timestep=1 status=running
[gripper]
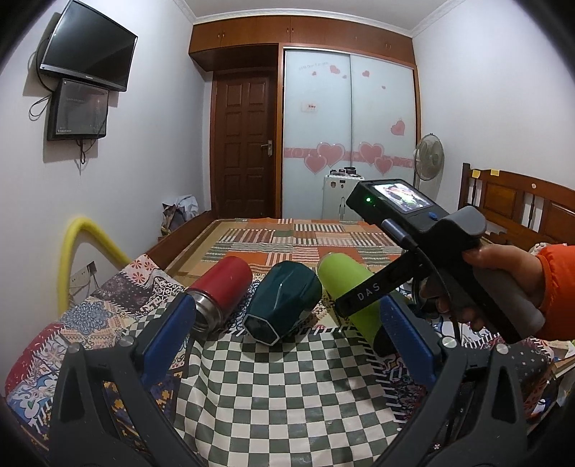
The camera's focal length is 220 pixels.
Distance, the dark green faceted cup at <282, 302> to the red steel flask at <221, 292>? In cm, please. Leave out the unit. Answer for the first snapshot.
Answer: 7.5
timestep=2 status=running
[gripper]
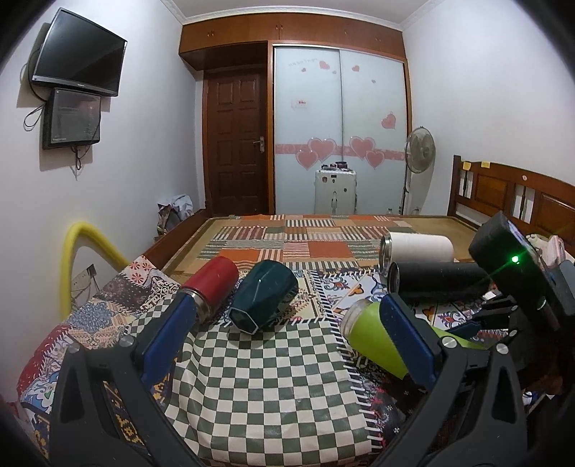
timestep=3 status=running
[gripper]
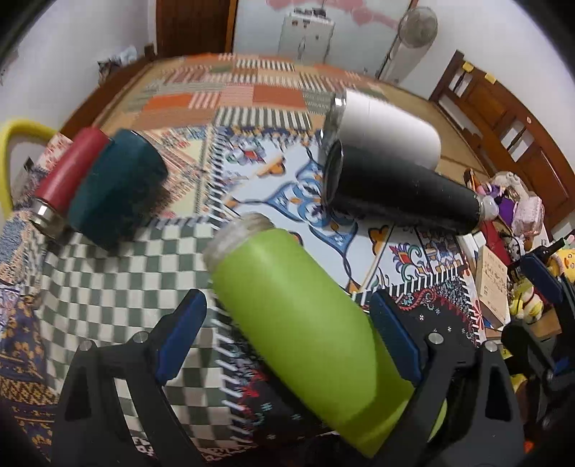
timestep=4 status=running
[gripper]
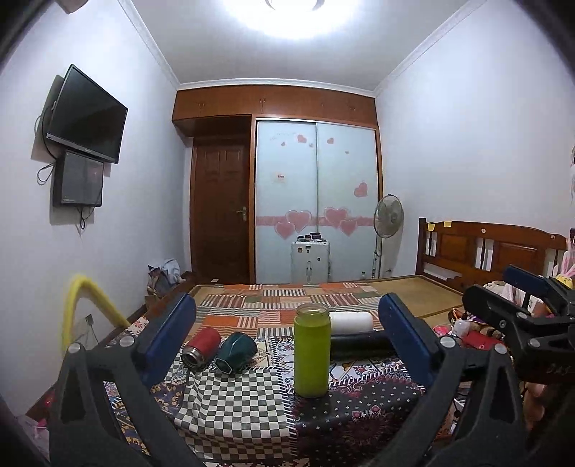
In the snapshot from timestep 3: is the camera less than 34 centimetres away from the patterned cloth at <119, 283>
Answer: yes
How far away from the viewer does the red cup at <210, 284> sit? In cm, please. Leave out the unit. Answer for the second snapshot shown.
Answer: 28.0
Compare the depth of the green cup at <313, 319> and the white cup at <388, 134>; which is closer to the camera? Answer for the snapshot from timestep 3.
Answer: green cup
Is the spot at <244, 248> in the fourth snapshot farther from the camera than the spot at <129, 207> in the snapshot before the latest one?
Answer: yes
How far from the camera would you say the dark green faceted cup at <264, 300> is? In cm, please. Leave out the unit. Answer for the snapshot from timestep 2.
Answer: 24.8
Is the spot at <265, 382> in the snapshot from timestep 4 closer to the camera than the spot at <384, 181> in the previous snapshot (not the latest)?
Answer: no
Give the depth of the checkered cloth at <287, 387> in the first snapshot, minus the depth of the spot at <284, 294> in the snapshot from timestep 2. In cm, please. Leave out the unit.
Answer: -10.7
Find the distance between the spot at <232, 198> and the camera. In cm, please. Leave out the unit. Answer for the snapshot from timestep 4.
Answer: 294.6
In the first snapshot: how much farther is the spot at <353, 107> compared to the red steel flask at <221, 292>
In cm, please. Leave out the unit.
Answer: 168.1
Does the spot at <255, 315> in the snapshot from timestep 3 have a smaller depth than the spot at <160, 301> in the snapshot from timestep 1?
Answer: yes
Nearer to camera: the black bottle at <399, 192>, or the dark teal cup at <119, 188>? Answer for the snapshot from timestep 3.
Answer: dark teal cup
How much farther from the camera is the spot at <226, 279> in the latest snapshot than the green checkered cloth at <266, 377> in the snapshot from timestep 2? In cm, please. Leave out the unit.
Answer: 273.3
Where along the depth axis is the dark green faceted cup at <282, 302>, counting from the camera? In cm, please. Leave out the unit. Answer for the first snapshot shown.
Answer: 21.2
